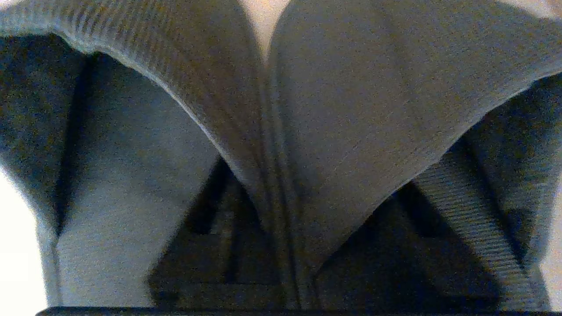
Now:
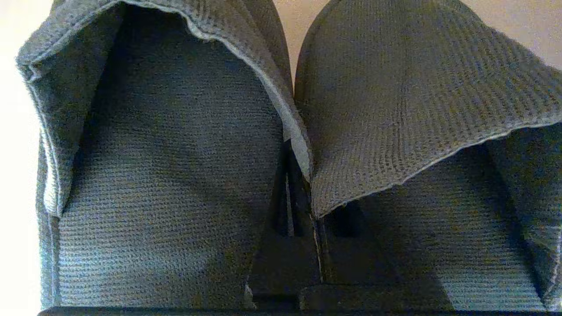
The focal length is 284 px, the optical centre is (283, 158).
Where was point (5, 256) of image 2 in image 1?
out of view
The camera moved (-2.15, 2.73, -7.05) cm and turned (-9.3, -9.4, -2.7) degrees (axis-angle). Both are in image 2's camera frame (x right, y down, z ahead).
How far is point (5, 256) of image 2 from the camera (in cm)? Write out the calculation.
Same point in image 1: out of view, so can't triangulate
Estimated depth: about 27.8 cm
